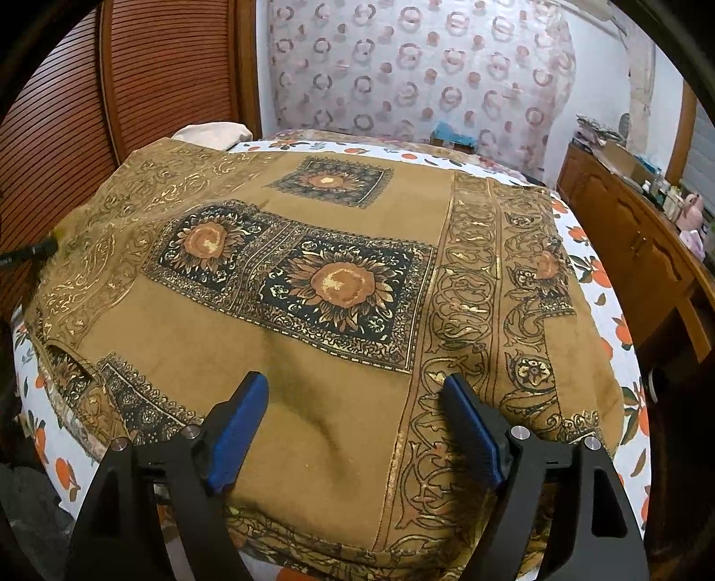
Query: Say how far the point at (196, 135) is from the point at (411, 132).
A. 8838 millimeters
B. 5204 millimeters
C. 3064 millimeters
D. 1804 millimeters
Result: D.
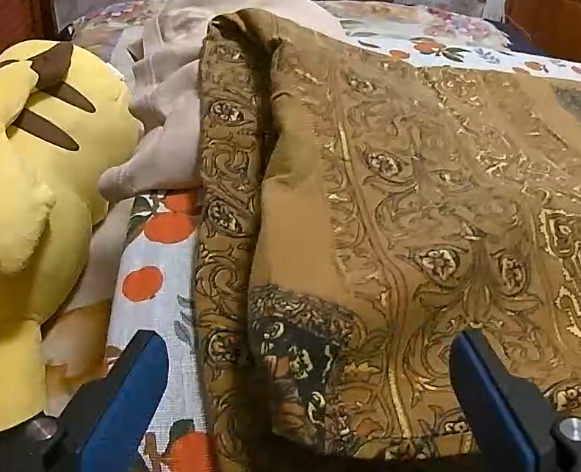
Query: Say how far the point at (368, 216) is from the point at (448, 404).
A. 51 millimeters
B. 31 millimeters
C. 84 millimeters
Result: C.
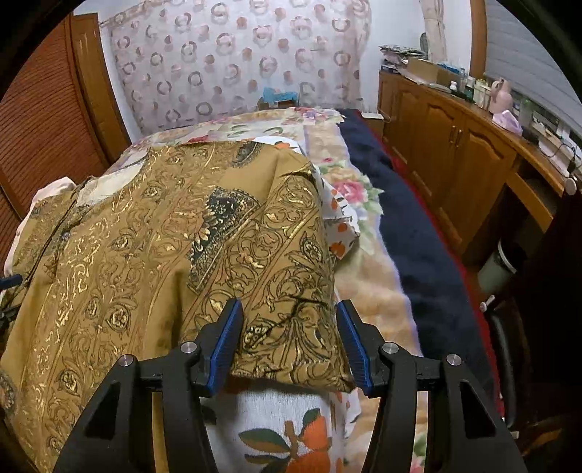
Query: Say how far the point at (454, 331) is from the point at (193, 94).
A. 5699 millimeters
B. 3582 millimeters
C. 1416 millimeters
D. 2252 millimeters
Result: D.
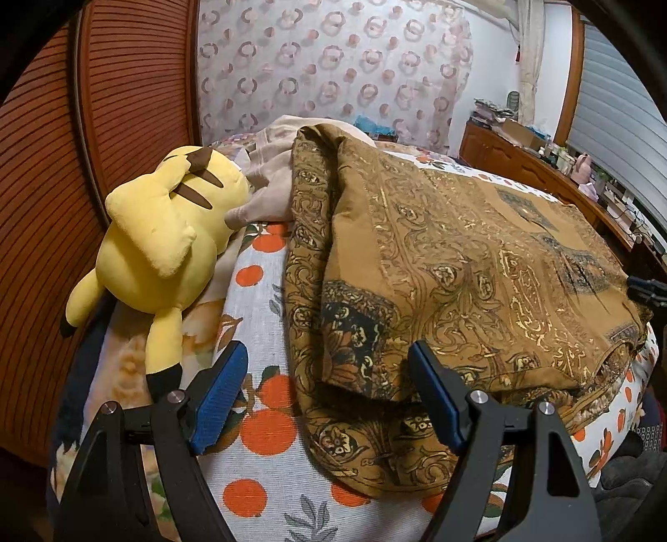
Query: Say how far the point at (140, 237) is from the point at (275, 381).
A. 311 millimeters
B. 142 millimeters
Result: A.
